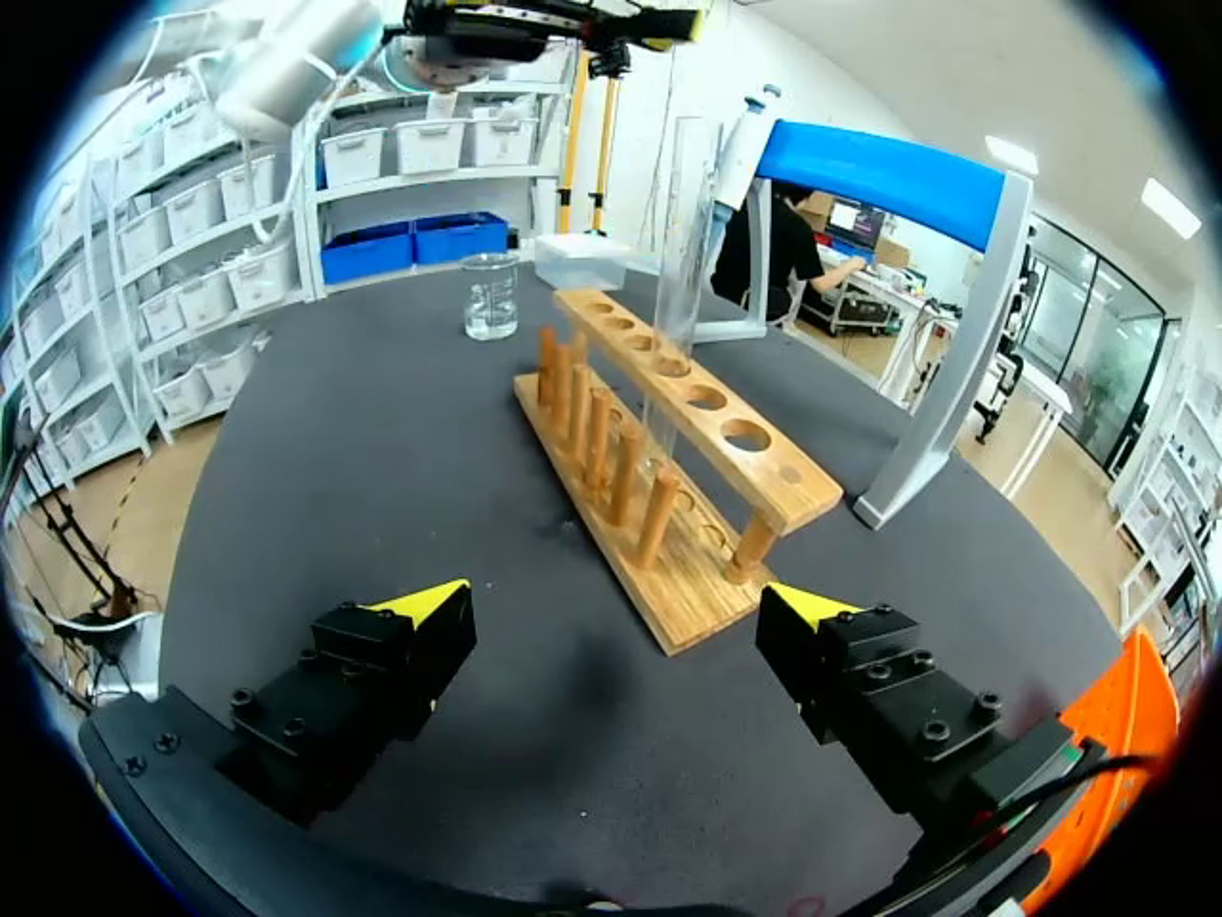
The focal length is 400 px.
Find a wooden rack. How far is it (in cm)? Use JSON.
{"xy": [694, 577], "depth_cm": 18.8}
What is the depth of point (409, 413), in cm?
29.2
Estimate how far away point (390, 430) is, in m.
0.274
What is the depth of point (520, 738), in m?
0.130
